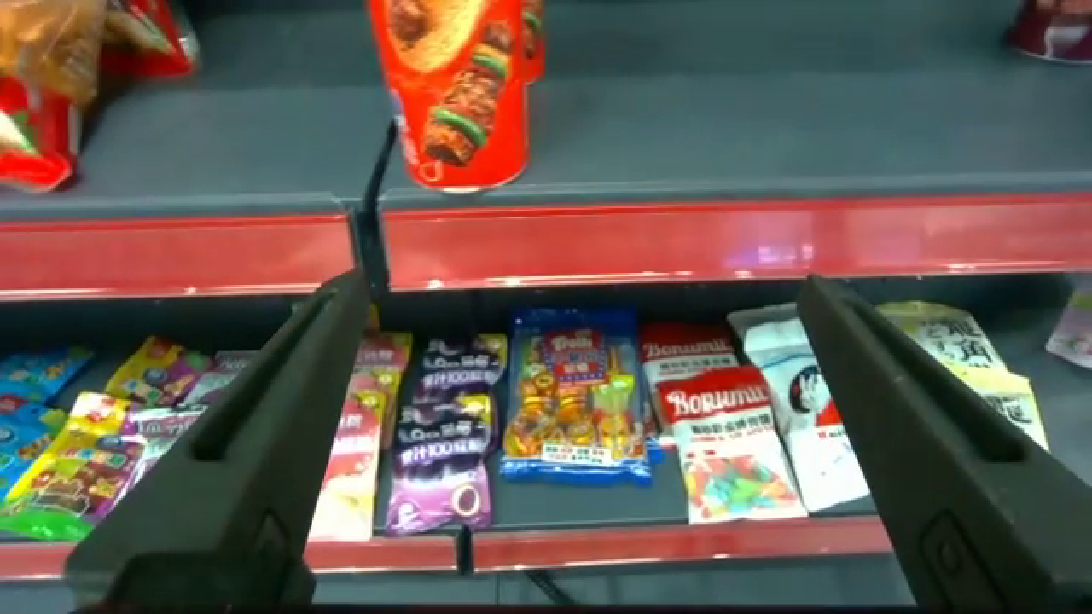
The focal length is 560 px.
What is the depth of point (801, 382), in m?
0.62
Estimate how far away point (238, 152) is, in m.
0.31
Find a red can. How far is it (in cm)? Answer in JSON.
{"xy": [449, 41], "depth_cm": 22.4}
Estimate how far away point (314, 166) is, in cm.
29.6
